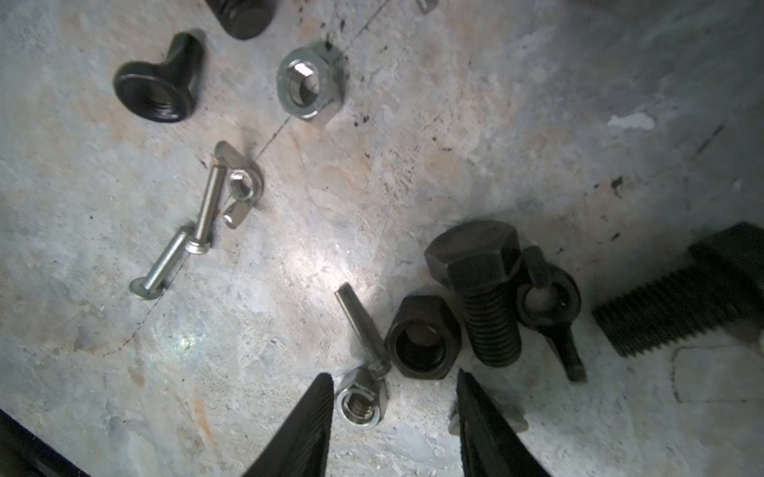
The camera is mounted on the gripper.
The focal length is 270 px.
Which direction and how far sideways to align the fingertips with the silver nut located at x=360, y=407, in cm? Count right as positive.
=> -1.0
